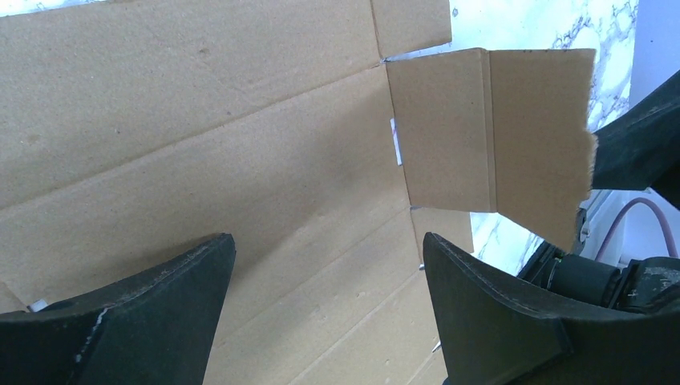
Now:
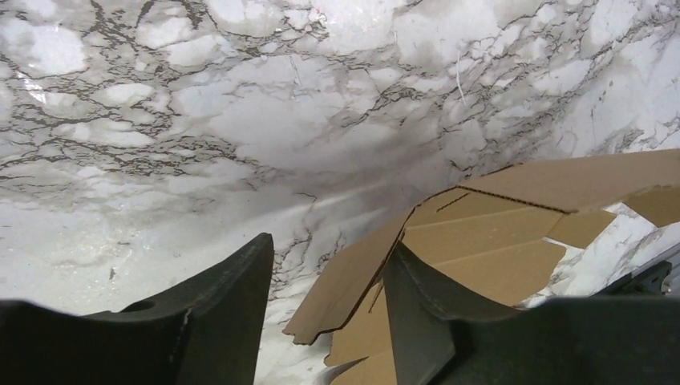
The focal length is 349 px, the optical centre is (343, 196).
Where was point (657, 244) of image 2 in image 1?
hidden
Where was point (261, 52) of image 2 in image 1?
out of view
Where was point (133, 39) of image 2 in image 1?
out of view
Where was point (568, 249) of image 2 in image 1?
hidden
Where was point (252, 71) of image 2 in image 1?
out of view
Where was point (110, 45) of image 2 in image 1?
out of view
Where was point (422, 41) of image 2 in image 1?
out of view
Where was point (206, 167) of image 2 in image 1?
out of view
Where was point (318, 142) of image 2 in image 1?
out of view
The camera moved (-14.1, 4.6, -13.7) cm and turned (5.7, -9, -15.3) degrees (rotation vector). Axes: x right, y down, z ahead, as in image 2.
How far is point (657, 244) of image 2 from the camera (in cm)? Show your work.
In image 1: hidden, so can't triangulate
Depth by eye: about 49.8 cm
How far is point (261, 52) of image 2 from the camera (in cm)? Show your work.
In image 1: out of view, so can't triangulate
Depth by eye: about 19.6 cm
